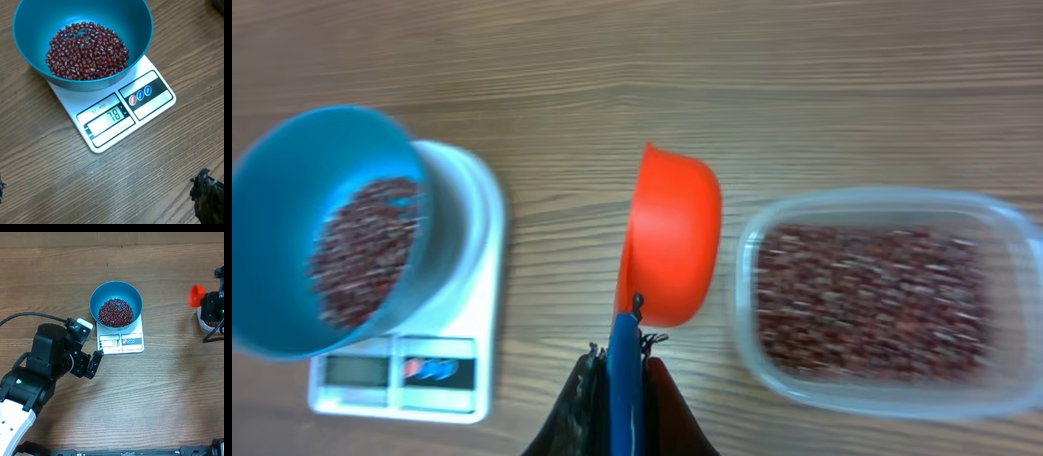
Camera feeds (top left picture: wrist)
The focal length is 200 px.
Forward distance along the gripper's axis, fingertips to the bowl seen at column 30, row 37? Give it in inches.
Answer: 8.3in
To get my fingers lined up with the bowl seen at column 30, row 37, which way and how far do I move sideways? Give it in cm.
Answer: left 9.1cm
